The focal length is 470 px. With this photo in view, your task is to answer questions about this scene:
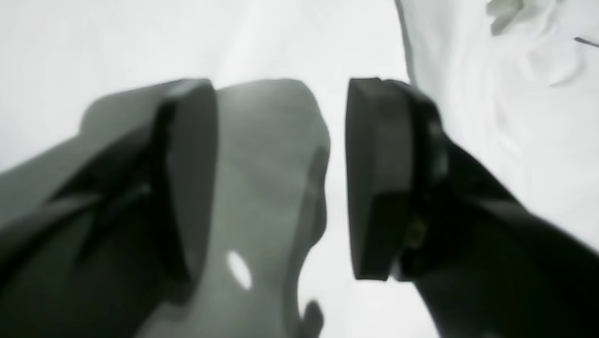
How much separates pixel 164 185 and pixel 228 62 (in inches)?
2.60

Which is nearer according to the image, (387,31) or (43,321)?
(43,321)

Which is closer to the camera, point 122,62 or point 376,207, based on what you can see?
point 376,207

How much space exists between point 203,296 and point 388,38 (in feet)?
0.373

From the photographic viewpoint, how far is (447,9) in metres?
0.189

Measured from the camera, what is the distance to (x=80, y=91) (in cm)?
12.0

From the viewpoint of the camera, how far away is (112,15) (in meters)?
0.125

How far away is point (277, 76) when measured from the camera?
15.1cm

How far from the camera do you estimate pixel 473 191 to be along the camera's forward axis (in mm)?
80

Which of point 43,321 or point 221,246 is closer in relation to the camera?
point 43,321

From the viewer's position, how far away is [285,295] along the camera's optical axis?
0.144 meters

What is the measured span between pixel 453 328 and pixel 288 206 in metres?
0.071

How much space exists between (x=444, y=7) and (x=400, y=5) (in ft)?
0.068

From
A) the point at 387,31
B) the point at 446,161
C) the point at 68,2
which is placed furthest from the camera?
the point at 387,31

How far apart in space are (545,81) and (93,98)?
20.2 centimetres

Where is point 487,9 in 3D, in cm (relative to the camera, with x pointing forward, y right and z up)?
(20.4, 8.3, 7.0)

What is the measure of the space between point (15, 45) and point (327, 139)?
0.093 meters

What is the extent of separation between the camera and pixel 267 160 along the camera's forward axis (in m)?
0.146

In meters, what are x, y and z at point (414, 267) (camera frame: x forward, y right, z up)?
(0.095, 0.023, -0.019)

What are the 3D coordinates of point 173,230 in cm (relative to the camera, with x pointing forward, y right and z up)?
(9.2, -2.5, -1.2)

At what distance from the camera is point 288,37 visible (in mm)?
155

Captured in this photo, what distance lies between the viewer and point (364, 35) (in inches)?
6.78

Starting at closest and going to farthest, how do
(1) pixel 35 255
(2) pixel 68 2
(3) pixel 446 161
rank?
(1) pixel 35 255
(3) pixel 446 161
(2) pixel 68 2
